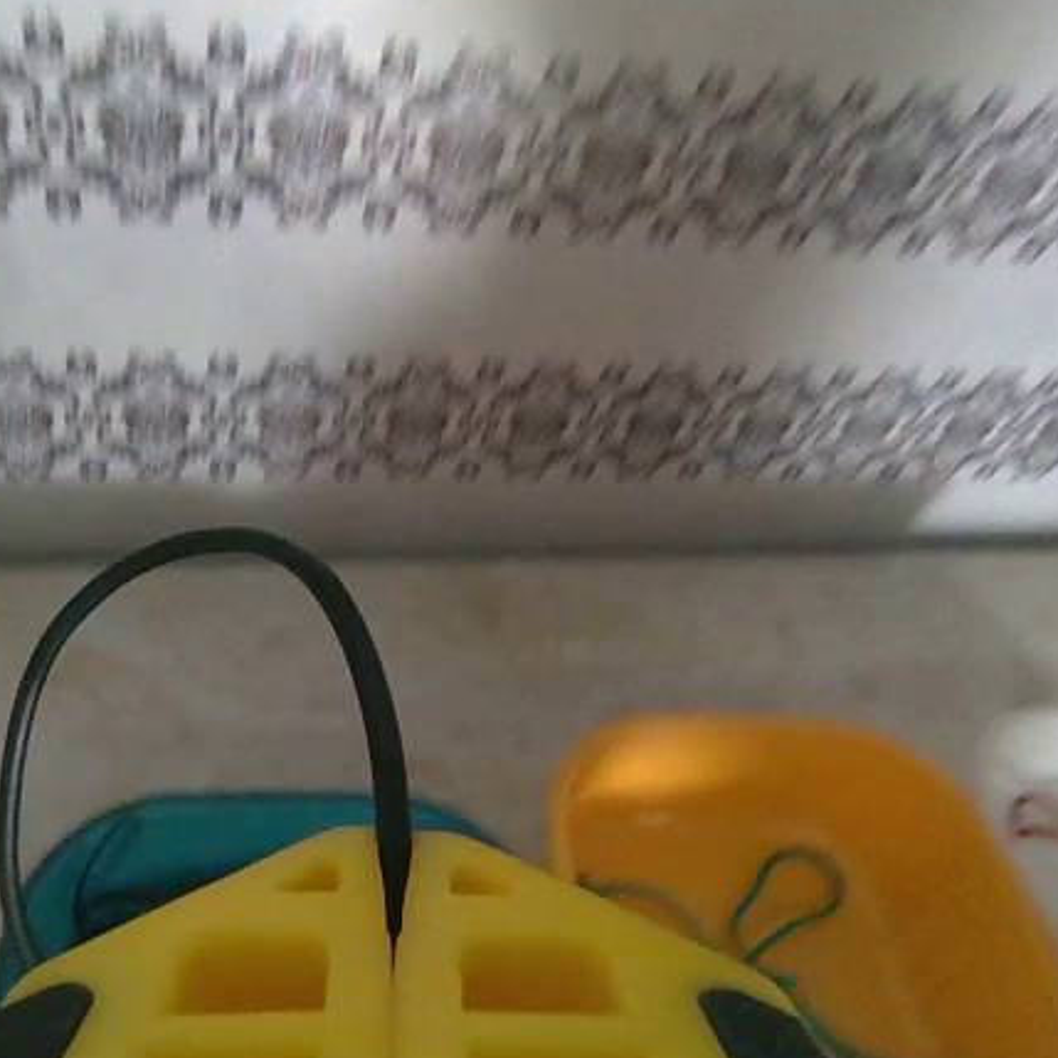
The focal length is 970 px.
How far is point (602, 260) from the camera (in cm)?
40.7
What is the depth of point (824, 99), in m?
0.37
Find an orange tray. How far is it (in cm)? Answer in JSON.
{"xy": [935, 967], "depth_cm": 35.2}
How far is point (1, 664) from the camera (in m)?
0.42
